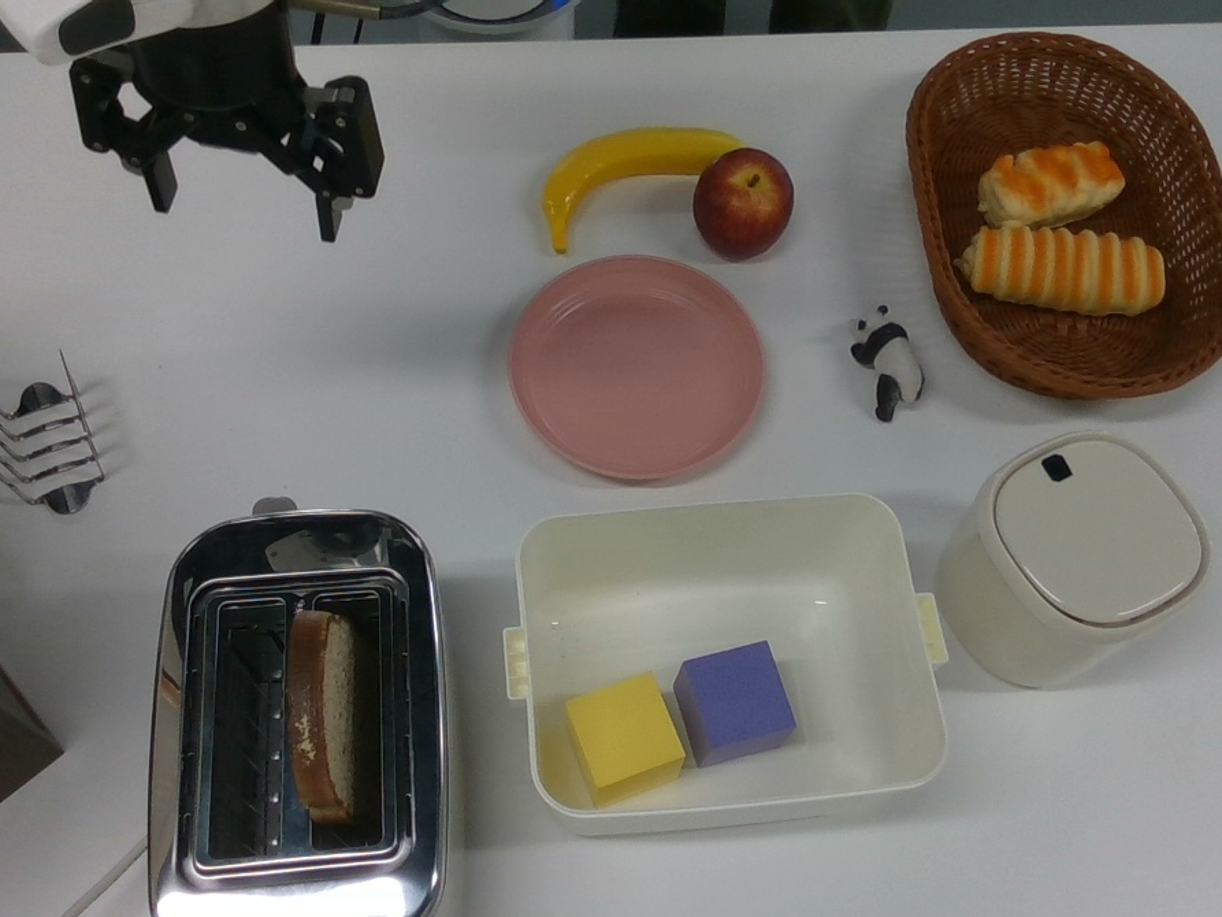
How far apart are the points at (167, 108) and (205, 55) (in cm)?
7.9
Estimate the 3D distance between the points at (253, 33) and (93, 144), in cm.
14.3
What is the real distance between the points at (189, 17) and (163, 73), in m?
0.047
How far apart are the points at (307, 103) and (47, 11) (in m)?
0.142
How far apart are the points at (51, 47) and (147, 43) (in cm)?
5.5
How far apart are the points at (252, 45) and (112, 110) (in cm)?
13.4
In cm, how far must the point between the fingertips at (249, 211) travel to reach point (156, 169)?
5.4
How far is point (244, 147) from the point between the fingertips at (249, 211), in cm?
6.7
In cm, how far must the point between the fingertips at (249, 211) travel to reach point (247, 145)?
6.8
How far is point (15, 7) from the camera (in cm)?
48.0
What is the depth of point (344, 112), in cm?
59.1
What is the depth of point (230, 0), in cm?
51.2
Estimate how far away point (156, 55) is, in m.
0.542
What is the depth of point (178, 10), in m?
0.505
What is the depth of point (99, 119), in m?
0.618
